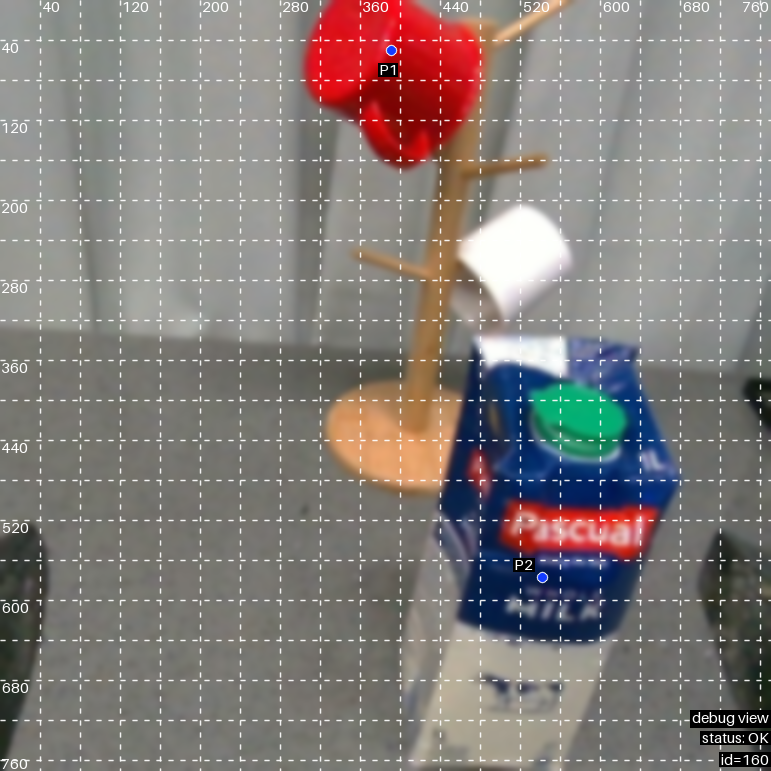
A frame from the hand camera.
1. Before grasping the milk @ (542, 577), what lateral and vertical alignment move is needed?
Move 80 millimetres to the right and 127 millimetres down to align with the milk @ (542, 577).
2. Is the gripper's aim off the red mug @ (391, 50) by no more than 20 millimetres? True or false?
false
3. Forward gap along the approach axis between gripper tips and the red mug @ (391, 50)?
About 341 millimetres along the axis.
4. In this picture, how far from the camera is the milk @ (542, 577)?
It's 283 millimetres away.
